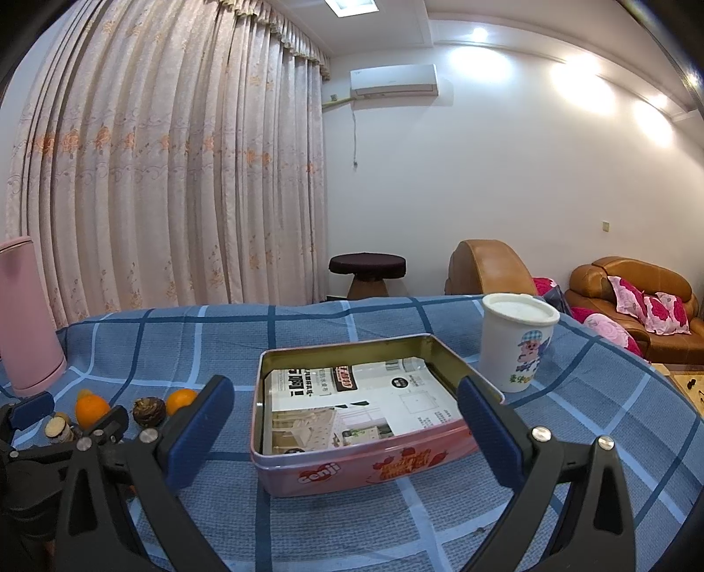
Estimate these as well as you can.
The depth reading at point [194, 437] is 65 millimetres.
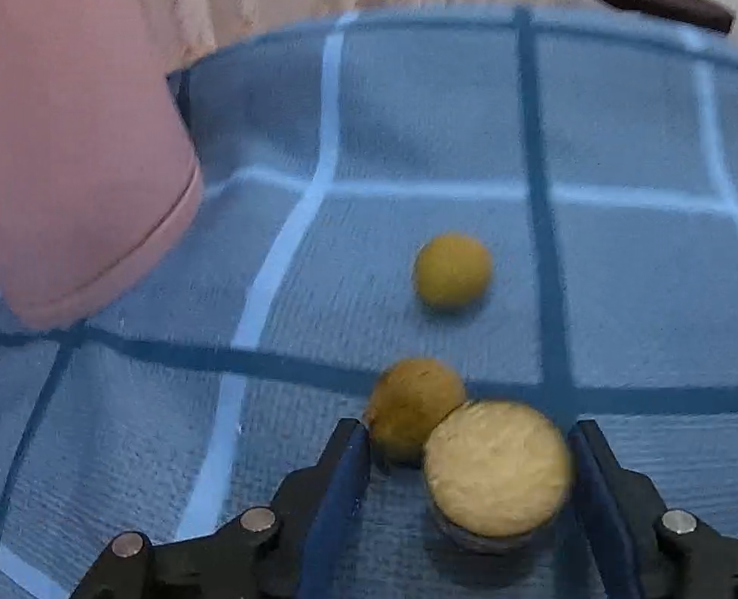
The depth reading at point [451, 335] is 152 millimetres.
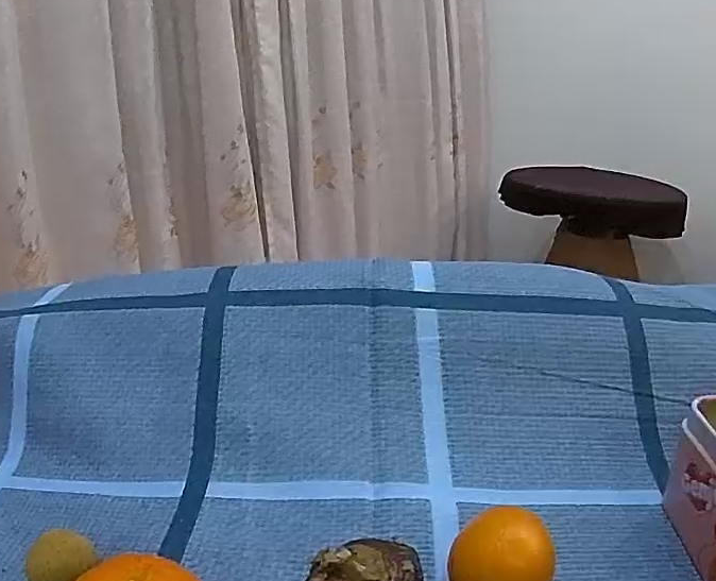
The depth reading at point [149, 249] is 1259 millimetres.
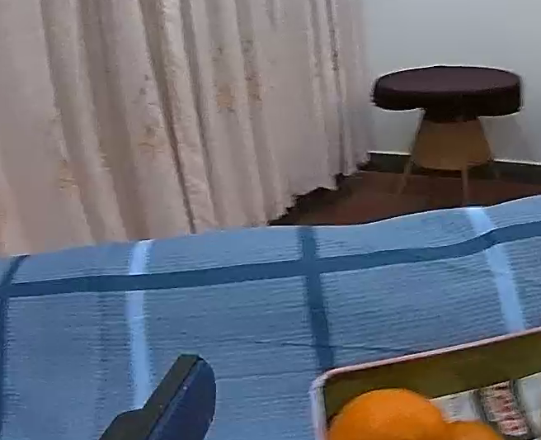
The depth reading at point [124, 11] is 1187 millimetres.
